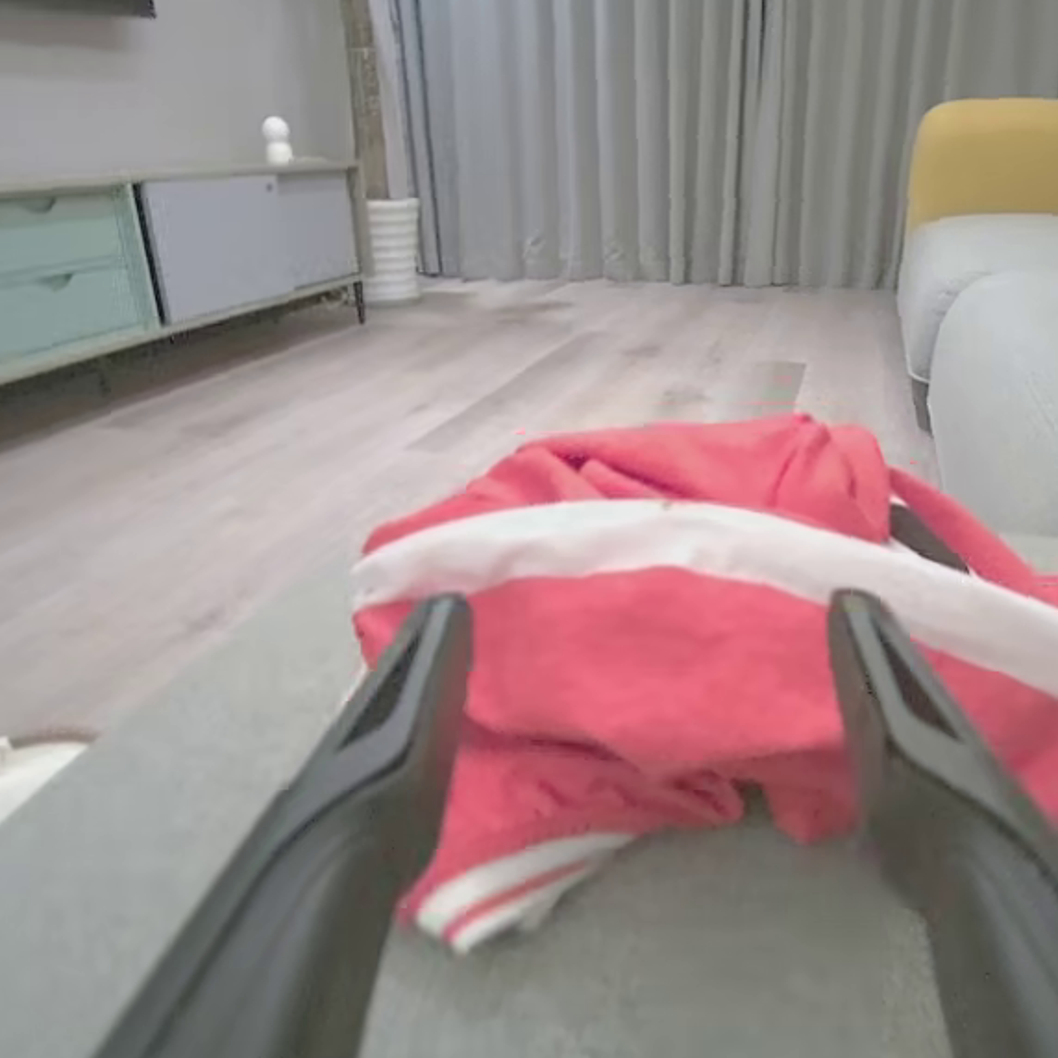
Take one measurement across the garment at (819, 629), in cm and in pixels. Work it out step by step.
Actual span ~ 11.7 cm
Edges: (793, 413), (844, 833)
Span in pixels = sqrt((844 - 793)**2 + (833 - 413)**2) = 423 px
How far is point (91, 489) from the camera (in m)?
1.597
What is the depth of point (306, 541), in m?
1.384
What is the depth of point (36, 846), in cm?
28.4
